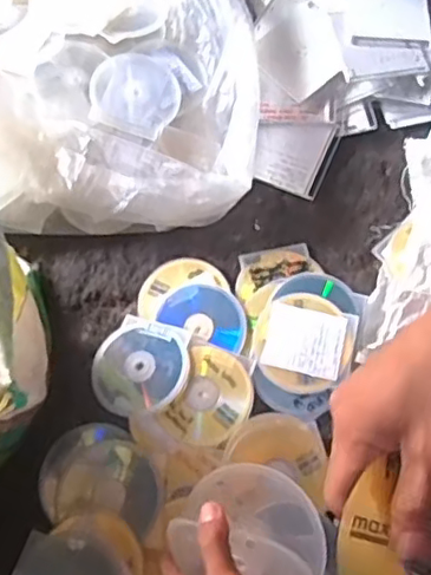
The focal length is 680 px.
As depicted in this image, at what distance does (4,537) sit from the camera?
0.783m

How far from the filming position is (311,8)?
1000 millimetres

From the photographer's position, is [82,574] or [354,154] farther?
[354,154]

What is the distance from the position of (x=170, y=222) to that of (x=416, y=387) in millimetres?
568

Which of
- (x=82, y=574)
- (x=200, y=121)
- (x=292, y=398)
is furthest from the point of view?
(x=200, y=121)

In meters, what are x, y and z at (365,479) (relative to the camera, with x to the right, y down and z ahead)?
(0.083, 0.104, 0.394)

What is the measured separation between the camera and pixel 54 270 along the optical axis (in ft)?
3.032

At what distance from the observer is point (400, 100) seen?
97.3 cm

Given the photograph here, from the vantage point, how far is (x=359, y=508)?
39.2 centimetres

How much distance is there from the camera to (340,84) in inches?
38.28

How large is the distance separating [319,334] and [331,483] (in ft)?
1.572

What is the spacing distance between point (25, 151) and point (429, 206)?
0.524 m

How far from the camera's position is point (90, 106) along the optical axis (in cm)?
89.8

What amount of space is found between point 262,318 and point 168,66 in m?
0.374

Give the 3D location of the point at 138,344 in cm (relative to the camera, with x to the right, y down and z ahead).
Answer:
(-9.6, 6.7, 87.9)

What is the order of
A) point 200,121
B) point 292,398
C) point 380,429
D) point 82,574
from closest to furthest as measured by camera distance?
point 380,429 → point 82,574 → point 292,398 → point 200,121

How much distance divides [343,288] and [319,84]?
1.028 ft

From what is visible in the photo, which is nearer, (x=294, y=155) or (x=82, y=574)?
(x=82, y=574)

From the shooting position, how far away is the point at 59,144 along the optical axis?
86.7 cm

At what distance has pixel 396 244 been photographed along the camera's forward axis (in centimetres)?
89.8

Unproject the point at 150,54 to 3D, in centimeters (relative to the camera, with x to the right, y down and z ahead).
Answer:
(-9.2, -33.1, 93.3)

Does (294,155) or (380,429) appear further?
(294,155)

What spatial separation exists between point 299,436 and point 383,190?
369mm
